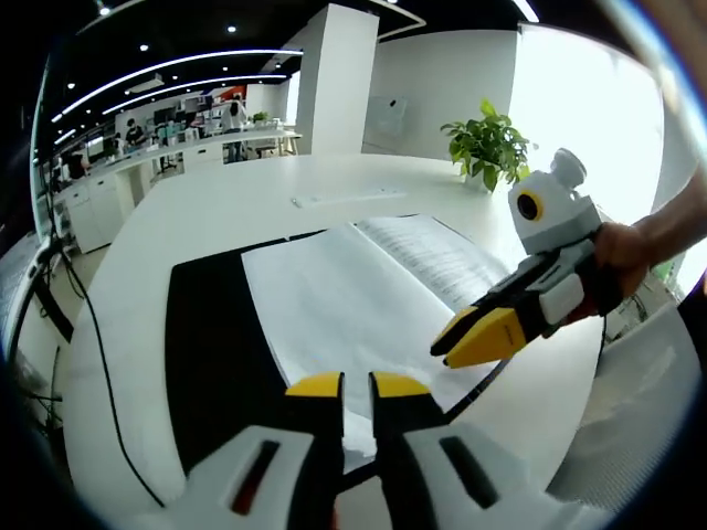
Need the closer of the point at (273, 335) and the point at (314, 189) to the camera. point at (273, 335)
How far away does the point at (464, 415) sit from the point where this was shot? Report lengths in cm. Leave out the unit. 15.0
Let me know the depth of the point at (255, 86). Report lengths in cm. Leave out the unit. 497.7
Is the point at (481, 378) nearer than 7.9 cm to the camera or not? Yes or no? No.
